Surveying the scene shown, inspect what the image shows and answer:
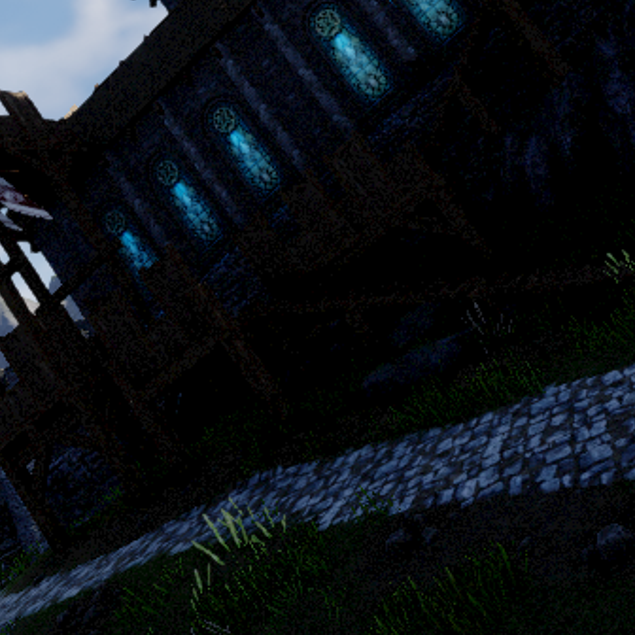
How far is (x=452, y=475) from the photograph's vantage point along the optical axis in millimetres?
8703

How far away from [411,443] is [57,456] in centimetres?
1909

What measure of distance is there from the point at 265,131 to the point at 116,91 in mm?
6993

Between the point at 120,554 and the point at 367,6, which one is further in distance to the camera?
the point at 367,6

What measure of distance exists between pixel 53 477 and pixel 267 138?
14.7 metres

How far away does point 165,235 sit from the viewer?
22.5 metres

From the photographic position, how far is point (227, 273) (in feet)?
70.6

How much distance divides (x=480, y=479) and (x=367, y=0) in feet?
50.1

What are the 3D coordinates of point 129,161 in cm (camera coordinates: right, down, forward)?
(-684, -591, 2288)

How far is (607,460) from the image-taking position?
6770 millimetres

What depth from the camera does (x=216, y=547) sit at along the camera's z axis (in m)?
11.6

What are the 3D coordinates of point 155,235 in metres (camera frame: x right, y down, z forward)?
(-5.68, -3.12, 22.61)

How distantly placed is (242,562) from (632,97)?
13.6 metres

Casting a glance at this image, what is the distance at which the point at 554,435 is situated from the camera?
26.2 ft

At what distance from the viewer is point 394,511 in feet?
28.9

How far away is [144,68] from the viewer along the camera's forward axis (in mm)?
22482

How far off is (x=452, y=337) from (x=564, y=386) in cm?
398

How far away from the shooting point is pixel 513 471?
25.5 ft

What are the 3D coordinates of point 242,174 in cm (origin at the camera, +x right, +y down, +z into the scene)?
(-254, -510, 2124)
